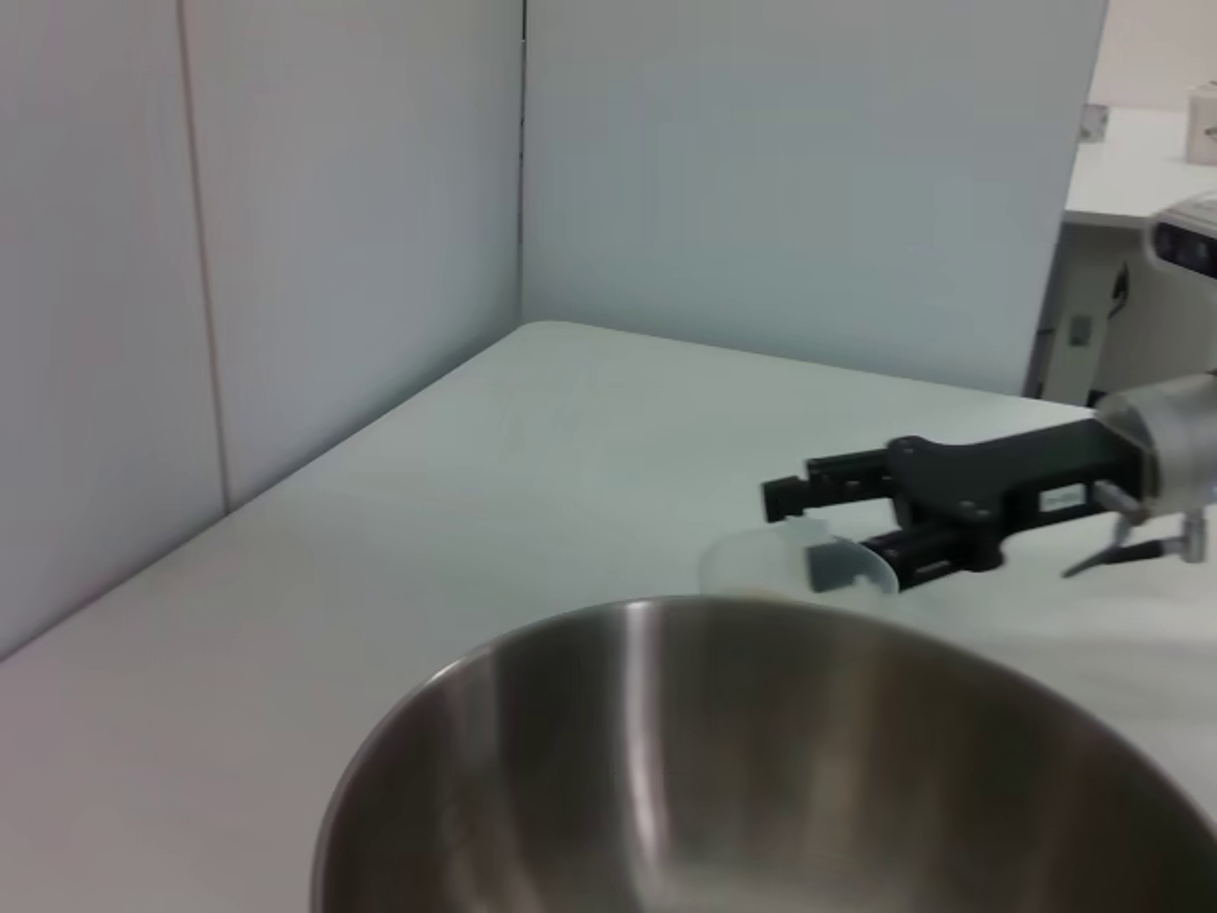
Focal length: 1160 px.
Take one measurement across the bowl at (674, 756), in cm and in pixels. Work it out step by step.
Physical size ≈ 21.1 cm
Edges: (358, 755), (1138, 755)
Size in the image = 1138 - 358 = 780 px
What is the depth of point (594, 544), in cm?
59.2
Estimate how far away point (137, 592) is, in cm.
53.7
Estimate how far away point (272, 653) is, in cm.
49.7
